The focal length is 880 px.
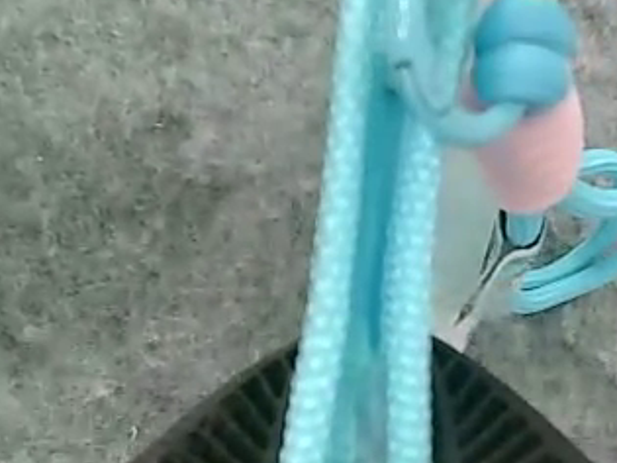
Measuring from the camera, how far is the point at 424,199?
0.112m

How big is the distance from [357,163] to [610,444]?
13.0cm

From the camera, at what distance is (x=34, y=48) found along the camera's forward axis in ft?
0.639

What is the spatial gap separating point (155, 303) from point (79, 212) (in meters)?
0.024

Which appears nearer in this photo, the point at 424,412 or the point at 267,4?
the point at 424,412

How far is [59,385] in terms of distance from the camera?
187 millimetres

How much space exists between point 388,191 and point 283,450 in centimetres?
3.4

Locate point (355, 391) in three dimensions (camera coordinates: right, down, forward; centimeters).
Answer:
(0.6, 2.0, 11.0)

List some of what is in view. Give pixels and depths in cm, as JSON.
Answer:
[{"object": "grey carpet", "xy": [24, 51], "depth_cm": 19.4}, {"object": "pouch", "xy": [375, 150], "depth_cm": 11.2}]

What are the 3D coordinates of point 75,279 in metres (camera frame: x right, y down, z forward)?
(-0.047, 0.010, 0.190)

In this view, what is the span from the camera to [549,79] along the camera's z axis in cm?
10.9

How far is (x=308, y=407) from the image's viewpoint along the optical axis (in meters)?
0.105

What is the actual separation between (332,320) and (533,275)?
4.22 inches

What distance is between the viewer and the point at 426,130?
11.1 cm

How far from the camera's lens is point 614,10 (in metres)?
0.221

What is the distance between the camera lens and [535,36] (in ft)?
0.359

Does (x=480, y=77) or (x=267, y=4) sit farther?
(x=267, y=4)
